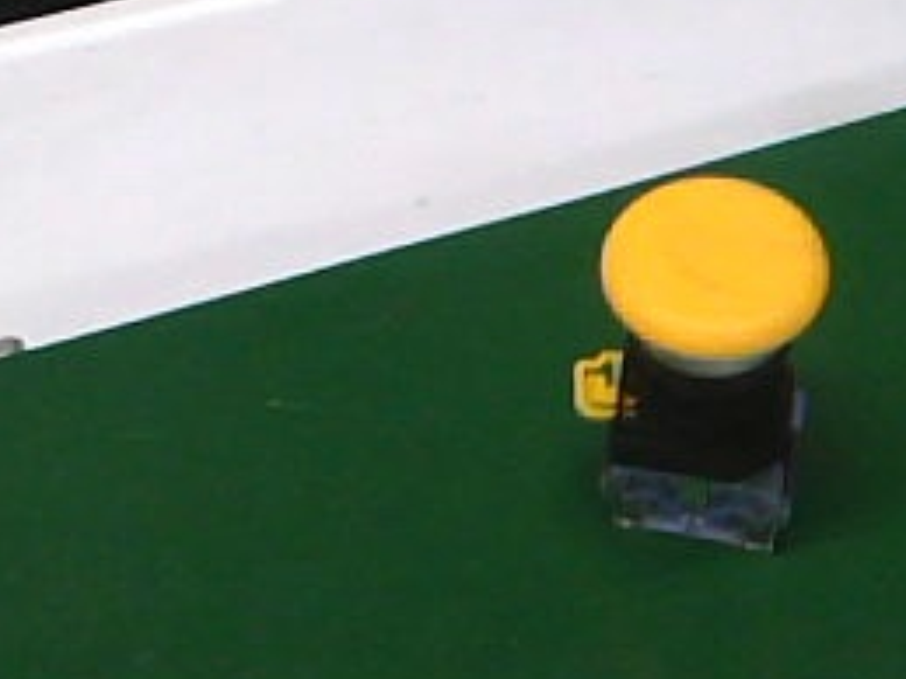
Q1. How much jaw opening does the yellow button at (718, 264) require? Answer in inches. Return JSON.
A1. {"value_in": 1.5}

